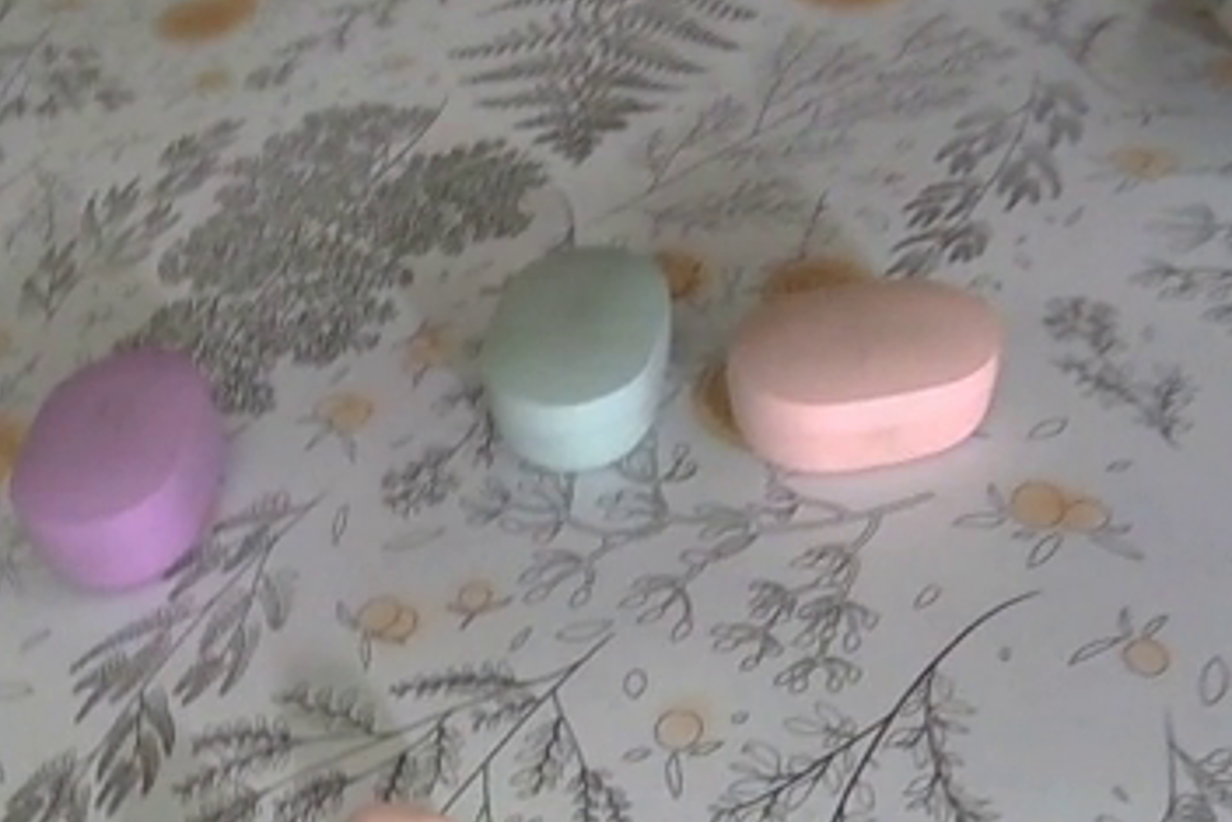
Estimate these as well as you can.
Operator: Estimate the width of the mint case at [575, 355]: is it above 2 cm? Return JSON.
Robot: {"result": true}
Operator: Toward which side of the frame must the mint case at [575, 355] be moved to get to the lilac case at [120, 470]? Say left or right. Return JSON.
Robot: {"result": "left"}
Operator: Is the pink case at [859, 372] thinner than 2 cm in width? Return JSON.
Robot: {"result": false}
Operator: hey, quick one: which side does the pink case at [859, 372] need to scoot toward to be centred horizontally in the picture? Return JSON.
Robot: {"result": "left"}
Operator: Is a gripper opening of 1.8 cm too small to fit around the lilac case at [120, 470]? Return JSON.
Robot: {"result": true}
